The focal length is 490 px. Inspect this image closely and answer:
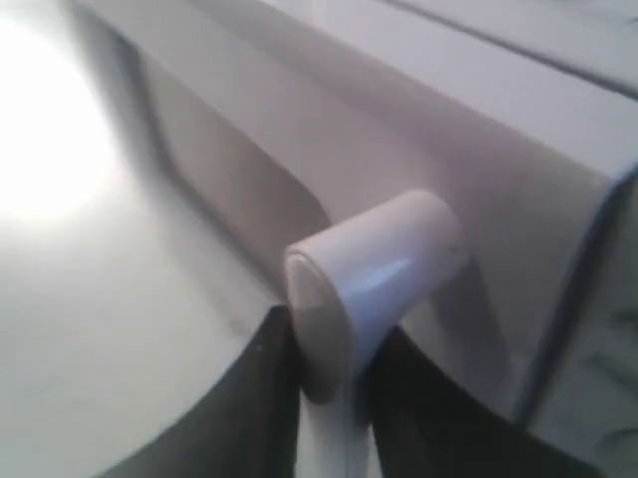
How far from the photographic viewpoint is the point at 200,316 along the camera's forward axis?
34.9 cm

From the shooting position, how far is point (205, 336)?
0.336 metres

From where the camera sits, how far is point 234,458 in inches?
2.42

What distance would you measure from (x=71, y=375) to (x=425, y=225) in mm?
305

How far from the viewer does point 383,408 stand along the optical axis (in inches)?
3.02

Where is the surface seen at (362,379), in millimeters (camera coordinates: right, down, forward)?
(8, 28, 85)

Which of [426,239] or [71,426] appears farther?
[71,426]

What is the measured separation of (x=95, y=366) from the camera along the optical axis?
1.059 ft

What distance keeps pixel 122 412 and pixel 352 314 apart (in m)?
0.265

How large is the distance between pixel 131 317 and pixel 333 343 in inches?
11.80

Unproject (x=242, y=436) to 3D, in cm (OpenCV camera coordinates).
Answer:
(-1.0, 3.0, 6.7)

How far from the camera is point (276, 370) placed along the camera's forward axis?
88 millimetres

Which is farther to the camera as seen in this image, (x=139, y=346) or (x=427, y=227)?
(x=139, y=346)

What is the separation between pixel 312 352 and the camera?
9.8 cm

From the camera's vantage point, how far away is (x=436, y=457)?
0.208 feet

